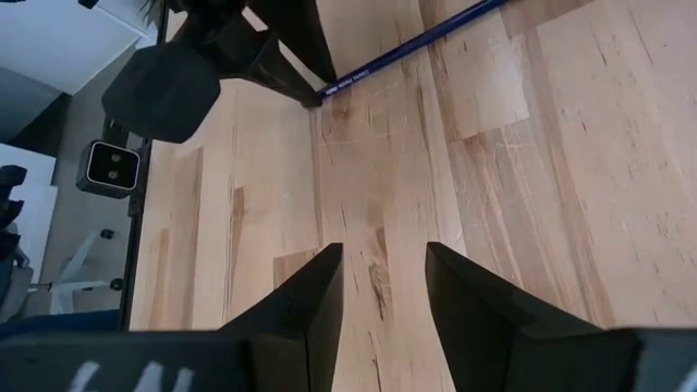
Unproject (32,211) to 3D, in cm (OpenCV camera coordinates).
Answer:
(-256.3, 12.1, 278.2)

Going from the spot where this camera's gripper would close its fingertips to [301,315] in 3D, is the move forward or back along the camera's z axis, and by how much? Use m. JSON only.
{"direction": "back", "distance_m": 0.047}

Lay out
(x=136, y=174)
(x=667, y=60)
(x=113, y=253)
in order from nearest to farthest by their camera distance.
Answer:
1. (x=667, y=60)
2. (x=136, y=174)
3. (x=113, y=253)

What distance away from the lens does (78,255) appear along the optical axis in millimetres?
2198

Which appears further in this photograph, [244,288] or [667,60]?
[244,288]

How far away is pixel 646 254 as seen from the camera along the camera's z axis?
0.458 ft

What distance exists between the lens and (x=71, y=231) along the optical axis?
2.559 meters

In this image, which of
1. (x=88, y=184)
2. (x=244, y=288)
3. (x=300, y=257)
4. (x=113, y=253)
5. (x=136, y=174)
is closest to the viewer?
(x=300, y=257)

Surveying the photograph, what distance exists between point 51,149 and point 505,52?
4201 millimetres

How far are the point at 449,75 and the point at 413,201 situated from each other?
0.256 feet

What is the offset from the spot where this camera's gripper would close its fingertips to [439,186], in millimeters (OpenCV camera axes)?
(36, -24, 85)

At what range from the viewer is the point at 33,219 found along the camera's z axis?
9.100 ft

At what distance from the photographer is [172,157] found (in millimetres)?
357

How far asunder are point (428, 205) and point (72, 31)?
357.4cm

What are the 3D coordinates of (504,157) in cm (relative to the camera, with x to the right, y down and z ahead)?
(7.6, -2.0, 17.9)

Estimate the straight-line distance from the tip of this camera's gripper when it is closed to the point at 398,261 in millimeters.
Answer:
90

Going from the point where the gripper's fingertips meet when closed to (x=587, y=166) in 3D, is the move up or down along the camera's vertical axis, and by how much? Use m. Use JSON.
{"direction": "up", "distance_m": 0.032}

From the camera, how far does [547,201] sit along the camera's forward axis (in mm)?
164

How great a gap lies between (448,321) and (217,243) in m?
0.239

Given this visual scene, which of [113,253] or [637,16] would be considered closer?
[637,16]

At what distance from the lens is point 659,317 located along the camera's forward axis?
0.133 meters

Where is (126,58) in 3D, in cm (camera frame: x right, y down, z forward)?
(-182.3, -110.7, 280.2)

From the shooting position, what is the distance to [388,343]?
0.187 meters

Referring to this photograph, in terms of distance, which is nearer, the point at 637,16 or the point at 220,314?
the point at 637,16

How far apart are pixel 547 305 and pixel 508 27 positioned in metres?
0.179

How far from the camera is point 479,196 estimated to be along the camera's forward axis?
0.594 feet

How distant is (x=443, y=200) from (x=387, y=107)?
0.245 feet
